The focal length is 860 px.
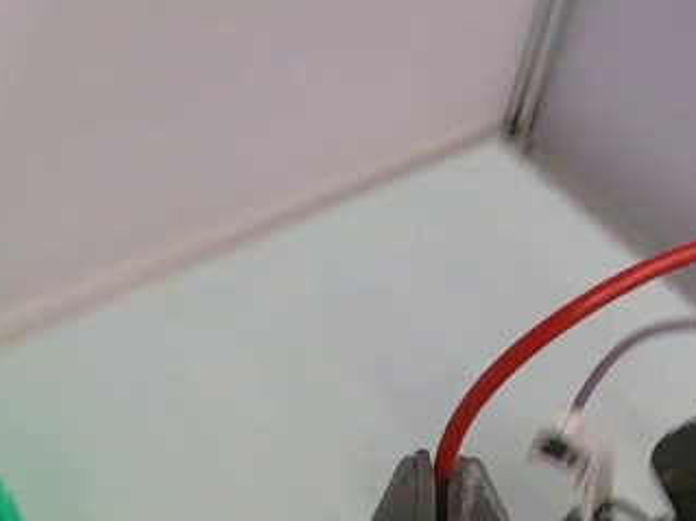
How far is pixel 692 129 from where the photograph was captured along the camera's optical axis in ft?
2.810

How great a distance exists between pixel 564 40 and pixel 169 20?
47.0cm

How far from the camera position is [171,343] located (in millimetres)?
749

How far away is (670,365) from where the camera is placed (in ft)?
2.567

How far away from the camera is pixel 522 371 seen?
2.490 feet

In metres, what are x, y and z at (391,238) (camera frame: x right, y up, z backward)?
(0.045, 0.021, -0.862)

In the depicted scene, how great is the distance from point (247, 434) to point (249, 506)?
65 mm

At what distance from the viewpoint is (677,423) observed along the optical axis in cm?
73.4

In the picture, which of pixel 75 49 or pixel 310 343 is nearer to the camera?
pixel 75 49

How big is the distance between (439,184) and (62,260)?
390 mm

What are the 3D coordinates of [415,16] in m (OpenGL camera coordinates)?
(0.065, 0.226, -0.829)

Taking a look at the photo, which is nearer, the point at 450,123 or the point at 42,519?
the point at 42,519

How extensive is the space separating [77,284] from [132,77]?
0.644 feet

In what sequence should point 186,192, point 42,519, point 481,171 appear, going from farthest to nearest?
point 481,171 > point 186,192 > point 42,519

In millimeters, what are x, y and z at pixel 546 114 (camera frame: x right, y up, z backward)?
(236, 172, -1015)

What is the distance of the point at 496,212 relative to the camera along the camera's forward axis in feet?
2.975

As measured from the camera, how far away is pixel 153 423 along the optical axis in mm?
692

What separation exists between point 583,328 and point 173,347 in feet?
1.243

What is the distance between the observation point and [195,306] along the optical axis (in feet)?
2.559

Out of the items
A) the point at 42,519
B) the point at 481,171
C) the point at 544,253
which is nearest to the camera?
the point at 42,519

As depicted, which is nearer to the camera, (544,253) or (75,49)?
(75,49)

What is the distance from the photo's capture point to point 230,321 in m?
0.772

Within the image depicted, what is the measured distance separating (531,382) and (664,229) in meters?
0.294
